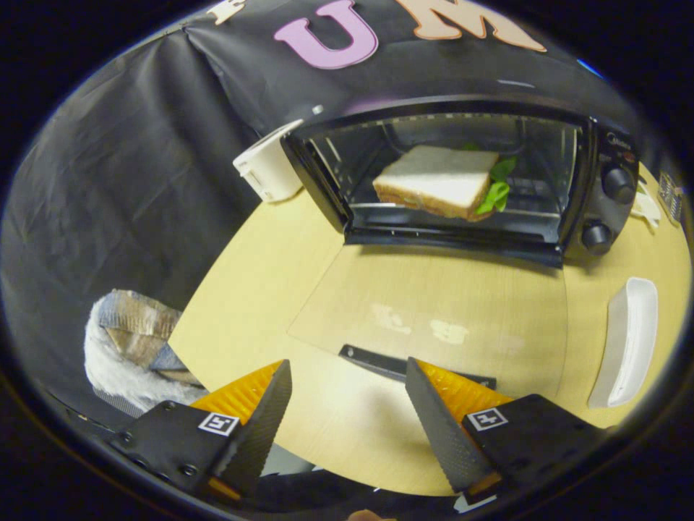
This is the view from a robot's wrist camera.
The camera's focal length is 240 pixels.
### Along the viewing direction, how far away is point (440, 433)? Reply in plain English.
The camera sees point (440, 433) at a depth of 6.6 cm.

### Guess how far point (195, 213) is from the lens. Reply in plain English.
The distance between the lens and point (195, 213) is 59.8 cm.

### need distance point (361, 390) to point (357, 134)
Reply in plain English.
The distance separating point (361, 390) and point (357, 134) is roughly 37.5 cm.

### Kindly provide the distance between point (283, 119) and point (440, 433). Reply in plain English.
From point (283, 119) to point (440, 433) it is 93.5 cm.

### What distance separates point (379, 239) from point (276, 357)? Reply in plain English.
In the real scene, point (379, 239) and point (276, 357) are separated by 21.9 cm, point to point.

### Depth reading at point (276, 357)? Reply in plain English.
Relative to the camera, point (276, 357) sits at a depth of 27.4 cm.

